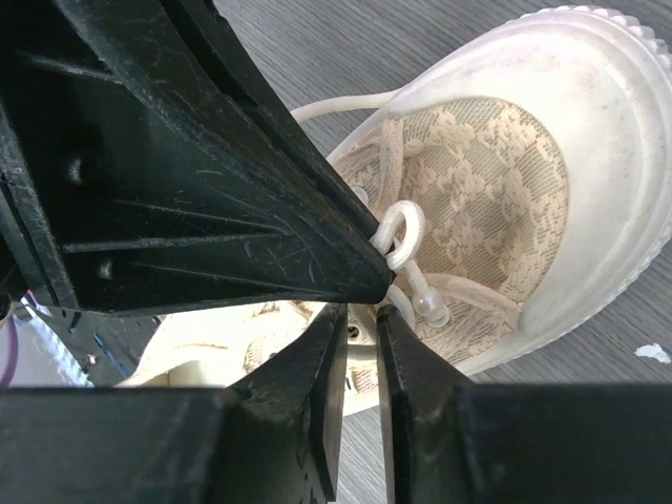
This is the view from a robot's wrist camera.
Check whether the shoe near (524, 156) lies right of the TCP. Yes.
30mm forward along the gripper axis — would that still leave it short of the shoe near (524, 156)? No.
